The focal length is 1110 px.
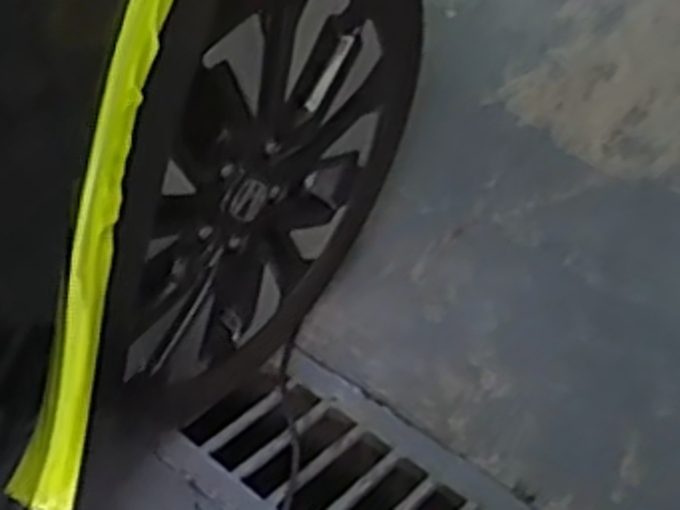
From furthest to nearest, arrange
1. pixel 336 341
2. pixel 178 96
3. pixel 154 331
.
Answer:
pixel 336 341 → pixel 154 331 → pixel 178 96

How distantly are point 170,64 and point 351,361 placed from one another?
0.581m

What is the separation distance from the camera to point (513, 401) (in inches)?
51.23

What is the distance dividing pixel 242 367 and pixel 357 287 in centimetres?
26.1

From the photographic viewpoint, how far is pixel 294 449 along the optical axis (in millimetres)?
1252

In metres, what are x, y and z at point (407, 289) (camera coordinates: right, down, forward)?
(0.088, 0.046, 1.486)

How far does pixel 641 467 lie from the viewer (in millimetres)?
1248

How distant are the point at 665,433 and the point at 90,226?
0.808 m

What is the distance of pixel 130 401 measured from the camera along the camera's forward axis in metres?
1.153

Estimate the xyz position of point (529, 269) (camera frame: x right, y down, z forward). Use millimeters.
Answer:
(242, 19, 1468)

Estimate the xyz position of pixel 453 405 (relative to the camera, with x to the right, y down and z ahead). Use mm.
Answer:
(132, 178, 1332)

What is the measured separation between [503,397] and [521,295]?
0.165 metres

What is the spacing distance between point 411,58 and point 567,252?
39.8 centimetres

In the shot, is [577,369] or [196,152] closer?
[196,152]

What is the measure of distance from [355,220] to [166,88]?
0.533 m

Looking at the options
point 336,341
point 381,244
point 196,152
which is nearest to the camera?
point 196,152

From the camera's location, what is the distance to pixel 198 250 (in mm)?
1096

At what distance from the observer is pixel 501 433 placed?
4.191ft

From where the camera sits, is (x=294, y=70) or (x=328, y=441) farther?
(x=328, y=441)

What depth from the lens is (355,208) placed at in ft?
4.480

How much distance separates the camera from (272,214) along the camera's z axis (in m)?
1.173

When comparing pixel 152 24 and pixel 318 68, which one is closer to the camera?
pixel 152 24

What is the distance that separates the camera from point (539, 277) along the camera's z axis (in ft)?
4.786
